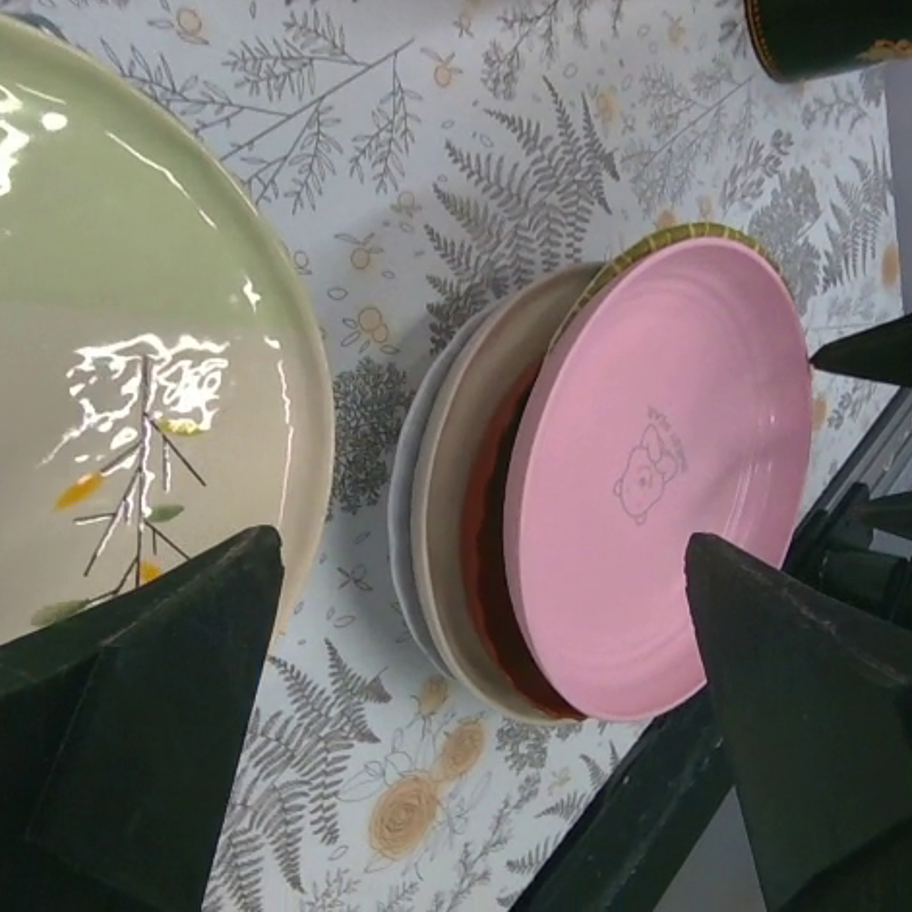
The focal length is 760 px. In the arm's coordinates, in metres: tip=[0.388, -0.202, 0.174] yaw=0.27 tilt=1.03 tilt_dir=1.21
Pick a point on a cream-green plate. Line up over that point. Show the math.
Cream-green plate: pixel (109, 388)
Going straight down, the gripper lands at: (222, 481)
Gap right in the picture ≈ -0.033 m
Gap up in the picture ≈ 0.029 m
Picture right, in the arm's axes = (cos(yaw), sin(yaw)) = (cos(0.27), sin(0.27)) = (0.964, 0.267)
Picture up, in the arm's axes = (-sin(yaw), cos(yaw)) = (-0.267, 0.964)
Move = gap right · picture right + gap up · picture up = -0.033 · (0.964, 0.267) + 0.029 · (-0.267, 0.964) = (-0.040, 0.019) m
New position = tip + move = (0.388, -0.202) + (-0.040, 0.019) = (0.348, -0.183) m
Distance to move = √((-0.040)² + 0.019²) = 0.044 m
Lined up to begin with (within 0.02 m)? 0.044 ≥ 0.02, so no
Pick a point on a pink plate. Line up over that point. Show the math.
Pink plate: pixel (668, 413)
Going straight down, the gripper lands at: (222, 481)
Gap right in the picture ≈ 0.178 m
Gap up in the picture ≈ 0.015 m
Picture right, in the arm's axes = (cos(yaw), sin(yaw)) = (cos(0.27), sin(0.27)) = (0.964, 0.267)
Picture up, in the arm's axes = (-sin(yaw), cos(yaw)) = (-0.267, 0.964)
Move = gap right · picture right + gap up · picture up = 0.178 · (0.964, 0.267) + 0.015 · (-0.267, 0.964) = (0.168, 0.062) m
New position = tip + move = (0.388, -0.202) + (0.168, 0.062) = (0.556, -0.140) m
Distance to move = √(0.168² + 0.062²) = 0.179 m
Lined up to begin with (within 0.02 m)? 0.179 ≥ 0.02, so no
